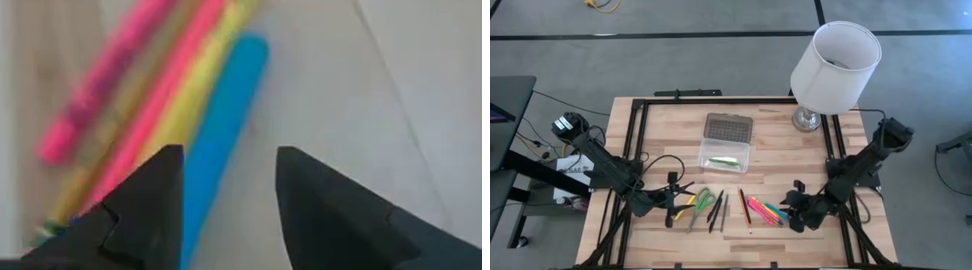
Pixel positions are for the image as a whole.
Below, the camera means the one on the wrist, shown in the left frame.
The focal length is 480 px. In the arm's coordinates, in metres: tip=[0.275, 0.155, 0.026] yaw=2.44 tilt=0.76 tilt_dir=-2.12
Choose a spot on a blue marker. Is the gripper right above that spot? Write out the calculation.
Blue marker: pixel (217, 140)
Where the gripper would land: (238, 193)
Offset right in the picture ≈ -0.005 m
Offset up in the picture ≈ 0.014 m
Picture right, in the arm's axes = (cos(yaw), sin(yaw)) = (cos(2.44), sin(2.44)) = (-0.764, 0.645)
Picture up, in the arm's axes = (-sin(yaw), cos(yaw)) = (-0.645, -0.764)
Move = offset right * picture right + offset up * picture up = -0.005 * (-0.764, 0.645) + 0.014 * (-0.645, -0.764) = (-0.005, -0.014) m
Target = tip + move = (0.275, 0.155) + (-0.005, -0.014) = (0.270, 0.141) m
Distance to move = sqrt((-0.005)^2 + (-0.014)^2) = 0.015 m
Lined up (within 0.02 m)? 0.015 < 0.02, so yes
